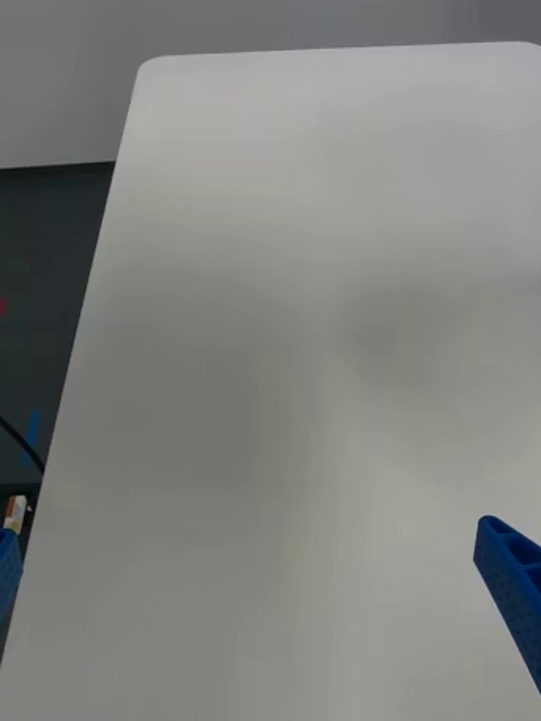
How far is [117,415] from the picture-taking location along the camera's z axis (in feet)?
1.513

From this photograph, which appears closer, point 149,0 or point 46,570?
point 46,570

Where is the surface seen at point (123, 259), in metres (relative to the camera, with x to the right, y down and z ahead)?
(-0.136, -0.093, 0.569)

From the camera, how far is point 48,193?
1.943 meters

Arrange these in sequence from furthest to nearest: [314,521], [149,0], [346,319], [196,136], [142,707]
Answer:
[149,0] → [196,136] → [346,319] → [314,521] → [142,707]

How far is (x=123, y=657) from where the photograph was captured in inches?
14.20

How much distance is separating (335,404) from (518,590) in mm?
327

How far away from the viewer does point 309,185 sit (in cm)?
66.0

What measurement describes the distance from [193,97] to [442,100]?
31.2cm

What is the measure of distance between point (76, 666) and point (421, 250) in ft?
1.491

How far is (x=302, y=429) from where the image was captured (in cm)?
46.5

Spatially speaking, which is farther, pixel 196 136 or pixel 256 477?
pixel 196 136

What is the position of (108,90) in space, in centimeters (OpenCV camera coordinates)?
(-47.5, -78.9, 179.0)

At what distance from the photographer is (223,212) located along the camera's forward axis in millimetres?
622

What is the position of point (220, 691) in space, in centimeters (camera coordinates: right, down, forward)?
(-2.9, 19.2, 35.5)

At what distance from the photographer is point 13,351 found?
5.146 feet

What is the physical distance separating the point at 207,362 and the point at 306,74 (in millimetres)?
502

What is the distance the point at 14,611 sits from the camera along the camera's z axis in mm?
388

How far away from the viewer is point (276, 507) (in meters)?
0.428

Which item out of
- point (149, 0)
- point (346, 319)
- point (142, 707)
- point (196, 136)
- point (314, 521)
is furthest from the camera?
point (149, 0)

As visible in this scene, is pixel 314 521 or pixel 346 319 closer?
pixel 314 521

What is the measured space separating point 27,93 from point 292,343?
1.613 meters

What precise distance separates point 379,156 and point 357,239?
0.490ft
